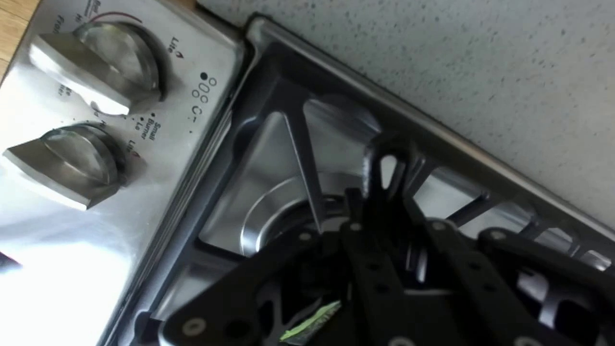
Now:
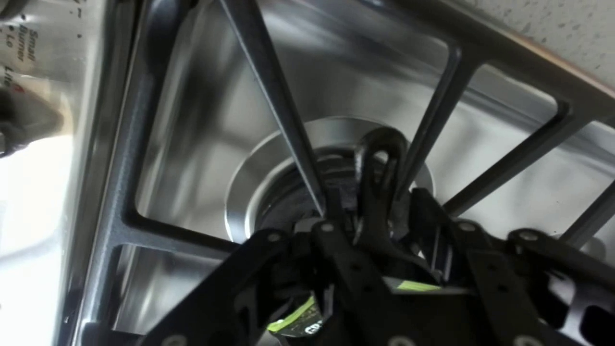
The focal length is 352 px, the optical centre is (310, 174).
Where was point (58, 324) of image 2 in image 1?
[116, 311]
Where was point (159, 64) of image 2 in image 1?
[240, 154]
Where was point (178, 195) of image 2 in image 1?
[211, 219]
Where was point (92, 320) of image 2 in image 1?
[147, 310]
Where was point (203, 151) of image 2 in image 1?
[236, 189]
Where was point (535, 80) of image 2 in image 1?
[468, 178]
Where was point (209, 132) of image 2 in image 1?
[244, 174]
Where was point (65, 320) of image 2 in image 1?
[123, 308]
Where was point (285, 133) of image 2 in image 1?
[310, 198]
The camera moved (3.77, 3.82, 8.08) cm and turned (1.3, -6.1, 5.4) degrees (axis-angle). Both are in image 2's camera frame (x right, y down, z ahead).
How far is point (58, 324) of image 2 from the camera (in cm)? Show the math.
Match in image 1: (116, 311)
Lens distortion: small
Without the rotation = (116, 311) rotated by (-1.3, 6.1, -5.4) degrees = (174, 329)
Shift in x = 174 - 58 = 116 px
Pixels from centre = 174 - 310 = -136 px
Depth = (focal length · move right - pixels from centre · move ahead) / shift = (352 · 3.77 - (-136) · 8.08) / 116 = (1327.04 - (-1098.88)) / 116 = 2425.92 / 116 = 20.9 cm
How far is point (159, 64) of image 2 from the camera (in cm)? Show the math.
Match in image 1: (240, 154)
Lens distortion: small
Without the rotation = (240, 154) rotated by (-1.3, 6.1, -5.4) degrees = (277, 167)
Shift in x = 277 - 159 = 118 px
Pixels from centre = 277 - 310 = -33 px
Depth = (focal length · move right - pixels from centre · move ahead) / shift = (352 · 3.77 - (-33) · 8.08) / 118 = (1327.04 - (-266.64)) / 118 = 1593.68 / 118 = 13.5 cm
